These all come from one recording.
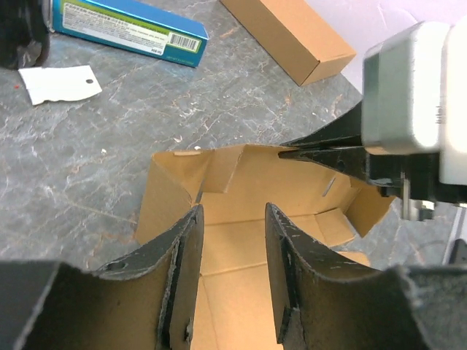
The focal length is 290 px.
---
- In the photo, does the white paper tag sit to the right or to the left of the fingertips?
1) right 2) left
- 2) left
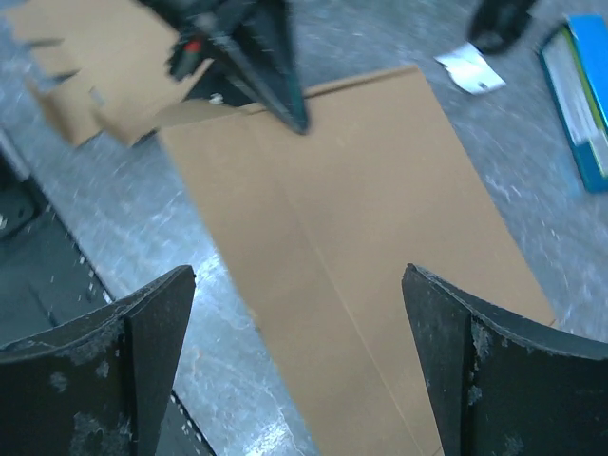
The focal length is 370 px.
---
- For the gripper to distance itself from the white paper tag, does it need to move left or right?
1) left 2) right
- 1) left
